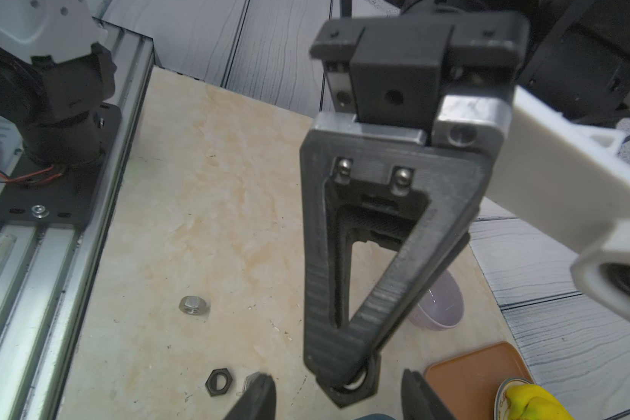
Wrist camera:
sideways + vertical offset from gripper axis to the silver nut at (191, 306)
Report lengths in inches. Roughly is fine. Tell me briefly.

Go 7 inches to the left and 4 inches down.

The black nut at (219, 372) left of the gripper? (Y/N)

Y

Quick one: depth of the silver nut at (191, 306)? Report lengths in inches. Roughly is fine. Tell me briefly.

Roughly 11 inches.

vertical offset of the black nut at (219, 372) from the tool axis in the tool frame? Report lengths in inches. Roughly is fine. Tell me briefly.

Shift 6 inches down.

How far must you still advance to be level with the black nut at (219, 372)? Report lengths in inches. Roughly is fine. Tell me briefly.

That'd be 5 inches.

